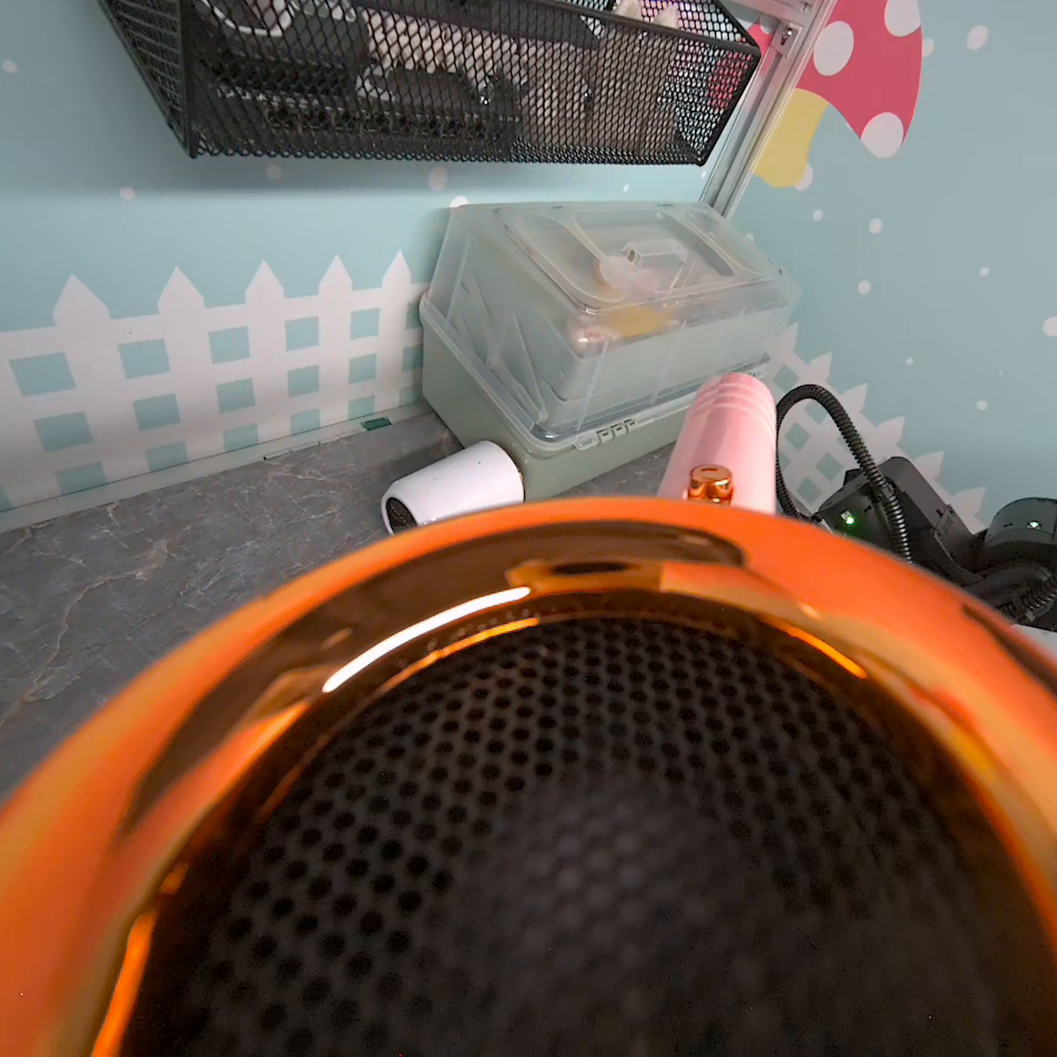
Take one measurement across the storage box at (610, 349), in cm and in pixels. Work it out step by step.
Physical size ≈ 41.3 cm
Opposite edges: (424, 353), (769, 347)
Size in the image = √((769 - 424)² + (353 - 347)²) = 345 px
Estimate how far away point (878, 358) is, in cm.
74.1
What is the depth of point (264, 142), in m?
0.256
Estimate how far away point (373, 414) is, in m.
0.658
